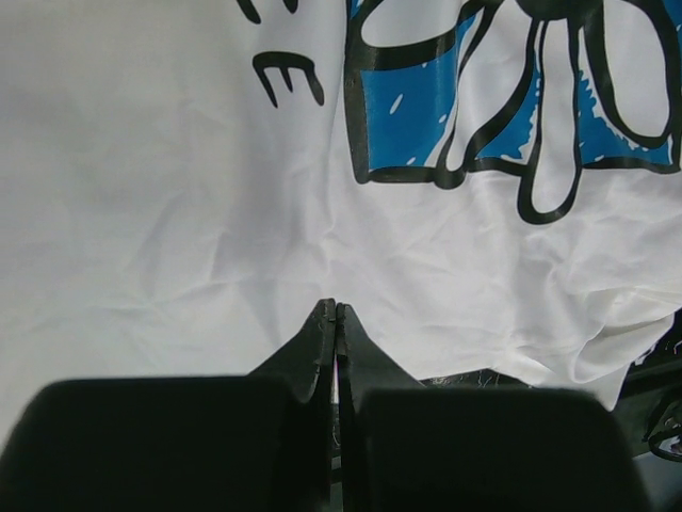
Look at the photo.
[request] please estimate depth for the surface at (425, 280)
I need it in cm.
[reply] Roughly 23.3cm.
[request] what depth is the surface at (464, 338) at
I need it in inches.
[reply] About 10.6in from the camera.
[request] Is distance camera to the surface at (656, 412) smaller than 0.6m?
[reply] yes
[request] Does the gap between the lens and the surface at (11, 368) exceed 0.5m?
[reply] no
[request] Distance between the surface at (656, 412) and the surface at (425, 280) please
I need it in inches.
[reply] Roughly 13.3in.
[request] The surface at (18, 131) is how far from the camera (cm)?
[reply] The surface at (18, 131) sits about 14.5cm away.
